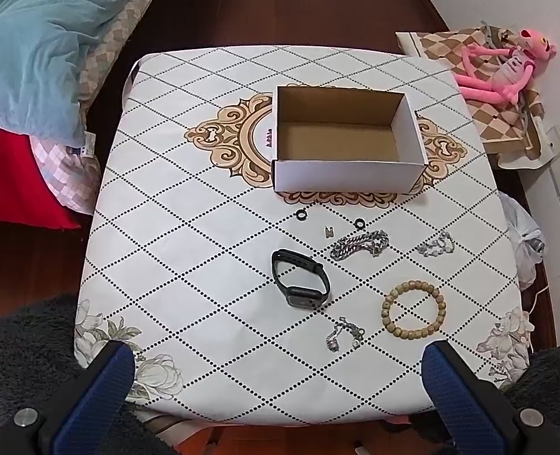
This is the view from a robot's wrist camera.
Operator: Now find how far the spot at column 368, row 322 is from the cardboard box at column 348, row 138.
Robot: about 0.254 metres
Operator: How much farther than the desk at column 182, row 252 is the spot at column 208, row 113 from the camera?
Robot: about 0.091 metres
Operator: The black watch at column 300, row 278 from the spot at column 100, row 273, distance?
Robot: about 0.248 metres
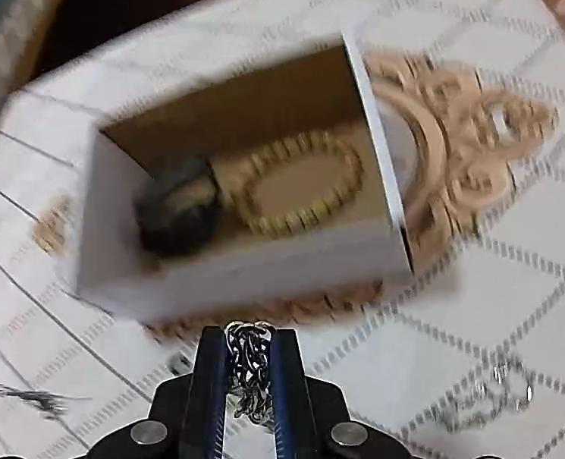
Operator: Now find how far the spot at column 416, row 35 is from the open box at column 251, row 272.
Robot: about 0.224 metres
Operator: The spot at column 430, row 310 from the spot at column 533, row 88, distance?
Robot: about 0.166 metres
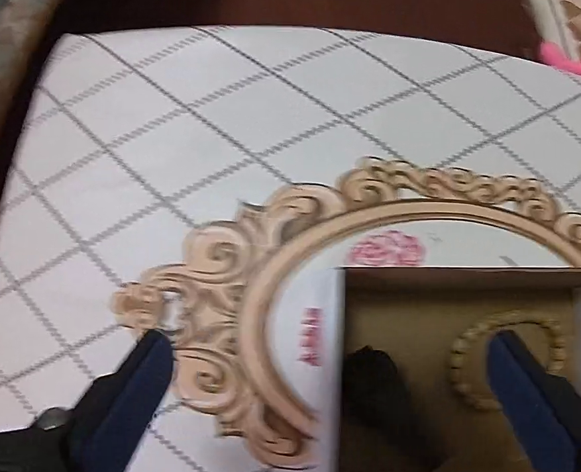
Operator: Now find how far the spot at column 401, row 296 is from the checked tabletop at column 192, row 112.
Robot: about 0.183 metres
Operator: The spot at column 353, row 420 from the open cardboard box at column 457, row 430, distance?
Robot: about 0.065 metres
